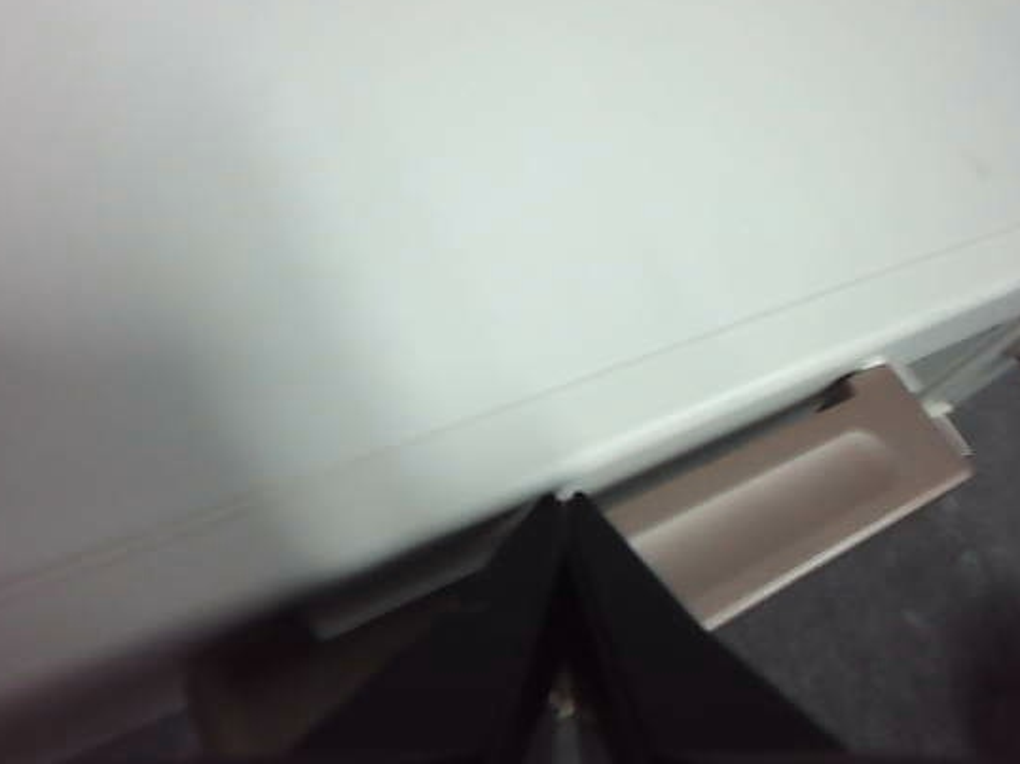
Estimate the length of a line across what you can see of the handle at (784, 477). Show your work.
Real size: about 2.3 cm
Edge pixels: (758, 434), (832, 558)
Apparent size = sqrt((832 - 758)^2 + (558 - 434)^2) = 144 px
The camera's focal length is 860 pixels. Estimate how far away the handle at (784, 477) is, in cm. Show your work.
Depth = focal length * real size / apparent size = 860 * 2.3 / 144 = 13.7 cm
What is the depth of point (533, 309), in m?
0.14
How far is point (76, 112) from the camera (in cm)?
13.8
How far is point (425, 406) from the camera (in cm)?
12.5
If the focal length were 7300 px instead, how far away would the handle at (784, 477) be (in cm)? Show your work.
Depth = focal length * real size / apparent size = 7300 * 2.3 / 144 = 116.6 cm
